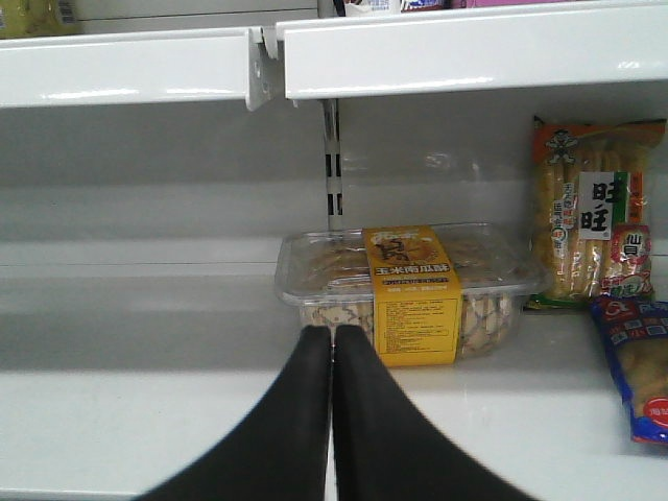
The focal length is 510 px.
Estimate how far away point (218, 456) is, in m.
0.07
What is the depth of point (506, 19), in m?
0.20
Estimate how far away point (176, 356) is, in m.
0.51
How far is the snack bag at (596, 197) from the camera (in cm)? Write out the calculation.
Real size: about 17.7 cm
Opposite edges: (594, 296), (599, 125)
Size in pixels = sqrt((599 - 594)^2 + (296 - 125)^2) = 171 px
Distance from the camera = focal length * real size / size in pixels = 510 * 17.7 / 171 = 52.8 cm
